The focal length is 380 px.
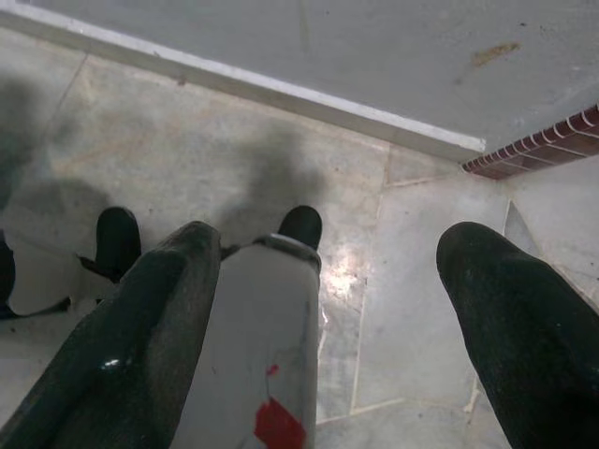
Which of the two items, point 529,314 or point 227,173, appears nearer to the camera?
point 529,314

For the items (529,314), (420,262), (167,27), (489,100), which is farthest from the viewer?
(420,262)

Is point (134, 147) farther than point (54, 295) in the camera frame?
Yes

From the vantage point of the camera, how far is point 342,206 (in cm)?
61.8

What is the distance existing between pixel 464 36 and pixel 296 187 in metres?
0.359

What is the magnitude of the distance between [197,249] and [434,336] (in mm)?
608

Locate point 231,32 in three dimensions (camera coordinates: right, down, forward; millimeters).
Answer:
(-75, -210, 420)

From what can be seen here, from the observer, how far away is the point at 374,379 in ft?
2.007

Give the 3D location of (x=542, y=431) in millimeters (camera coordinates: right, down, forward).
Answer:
(41, 36, 62)

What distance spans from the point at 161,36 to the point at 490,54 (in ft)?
1.312

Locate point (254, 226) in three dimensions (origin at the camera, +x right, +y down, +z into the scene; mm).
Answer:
(-73, 14, 623)

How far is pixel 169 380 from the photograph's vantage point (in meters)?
0.067

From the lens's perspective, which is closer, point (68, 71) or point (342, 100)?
point (342, 100)

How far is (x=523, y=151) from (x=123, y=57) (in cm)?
59.7

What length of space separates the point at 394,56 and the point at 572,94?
0.164 m

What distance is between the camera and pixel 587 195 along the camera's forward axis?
0.585m

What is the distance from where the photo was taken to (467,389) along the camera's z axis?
602 millimetres

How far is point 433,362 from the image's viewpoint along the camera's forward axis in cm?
60.6

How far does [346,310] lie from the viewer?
0.616 meters

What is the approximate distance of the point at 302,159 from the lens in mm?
619

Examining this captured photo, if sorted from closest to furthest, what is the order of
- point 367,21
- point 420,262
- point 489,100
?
point 367,21, point 489,100, point 420,262

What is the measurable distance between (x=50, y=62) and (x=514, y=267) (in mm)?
785

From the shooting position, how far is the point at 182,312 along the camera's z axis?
7.0 cm
